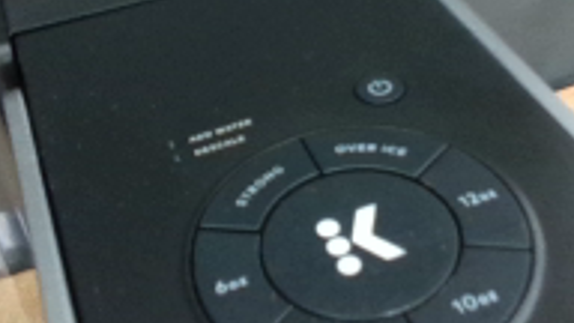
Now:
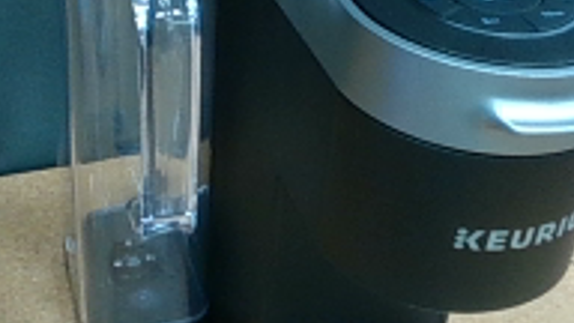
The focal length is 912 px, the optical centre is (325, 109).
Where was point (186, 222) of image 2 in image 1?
out of view
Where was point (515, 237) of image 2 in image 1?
out of view
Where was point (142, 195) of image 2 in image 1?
out of view
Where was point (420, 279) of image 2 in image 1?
out of view
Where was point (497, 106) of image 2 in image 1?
out of view
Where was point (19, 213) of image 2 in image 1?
out of view
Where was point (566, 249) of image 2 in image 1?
out of view
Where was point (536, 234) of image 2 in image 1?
out of view
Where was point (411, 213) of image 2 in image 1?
out of view
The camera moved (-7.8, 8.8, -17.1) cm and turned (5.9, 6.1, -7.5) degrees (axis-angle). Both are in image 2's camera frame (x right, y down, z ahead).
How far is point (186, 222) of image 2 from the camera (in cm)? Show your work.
In image 1: out of view, so can't triangulate
Depth by eye ≈ 45.5 cm
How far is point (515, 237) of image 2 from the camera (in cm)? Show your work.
In image 1: out of view, so can't triangulate
Depth by eye ≈ 33.8 cm
